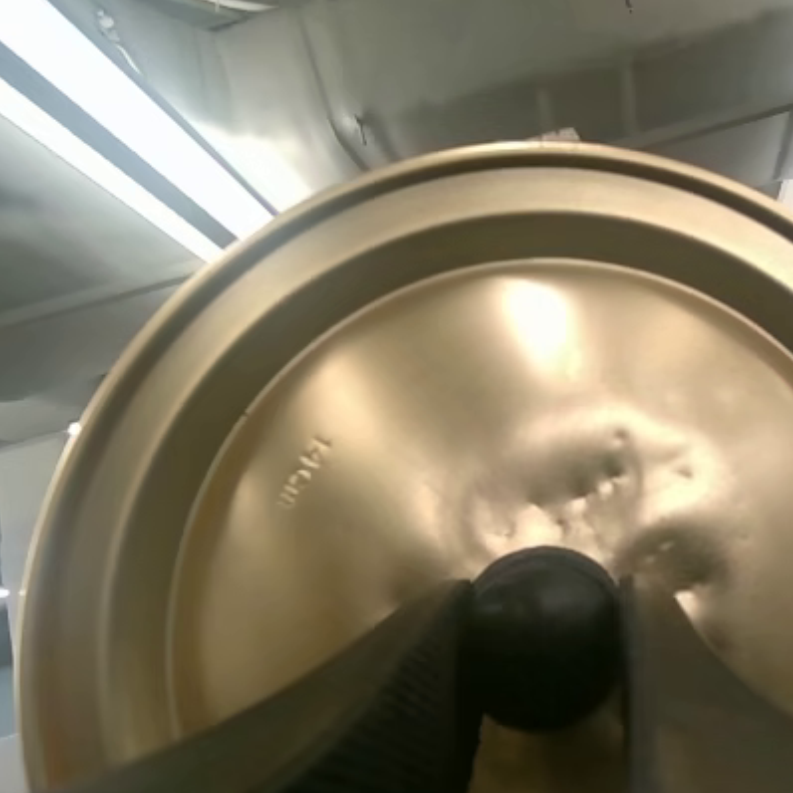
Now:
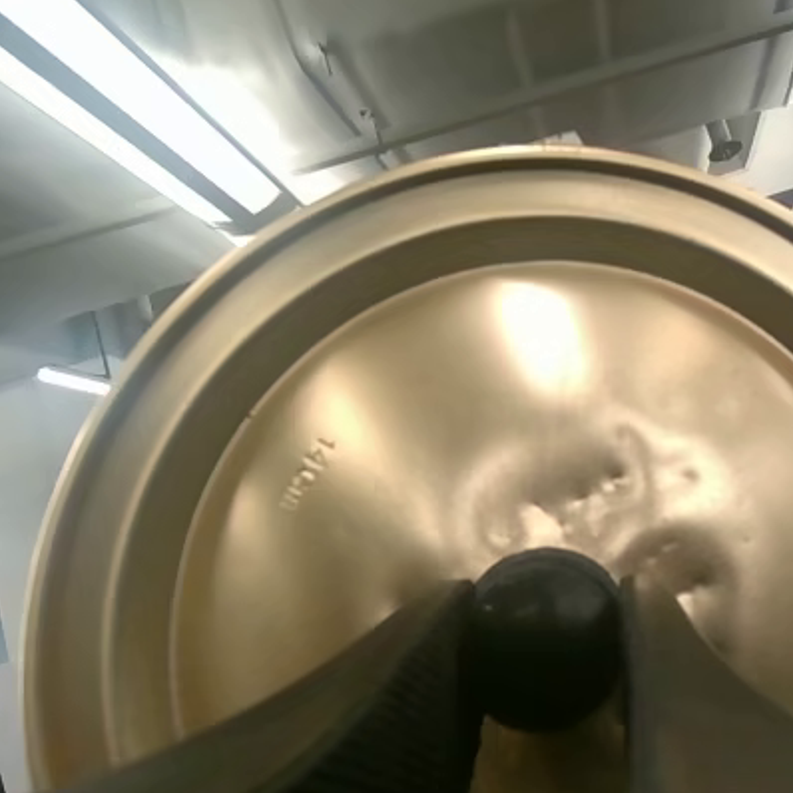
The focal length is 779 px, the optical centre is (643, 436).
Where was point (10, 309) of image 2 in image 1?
[46, 366]
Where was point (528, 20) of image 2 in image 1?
[557, 94]
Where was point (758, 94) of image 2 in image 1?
[780, 165]
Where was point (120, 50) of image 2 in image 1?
[166, 122]
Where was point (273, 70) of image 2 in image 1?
[310, 140]
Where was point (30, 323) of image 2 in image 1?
[64, 379]
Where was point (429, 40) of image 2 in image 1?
[461, 112]
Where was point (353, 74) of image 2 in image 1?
[387, 144]
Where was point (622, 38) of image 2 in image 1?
[648, 111]
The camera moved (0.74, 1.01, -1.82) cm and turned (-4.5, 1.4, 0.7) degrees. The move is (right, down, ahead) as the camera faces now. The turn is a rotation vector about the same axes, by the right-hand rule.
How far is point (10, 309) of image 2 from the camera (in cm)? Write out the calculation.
Same point in image 1: (46, 366)
Lens distortion: too large to triangulate
Depth by eye ≈ 295.2 cm
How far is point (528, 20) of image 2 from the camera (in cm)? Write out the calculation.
Same point in image 1: (557, 94)
Lens distortion: small
Corrected for the turn = (557, 94) rotated by (4.5, -1.4, -0.7) degrees = (529, 18)
Shift in y = 18 − 20 = -2 px, too small to triangulate
Depth by eye ≈ 214.2 cm
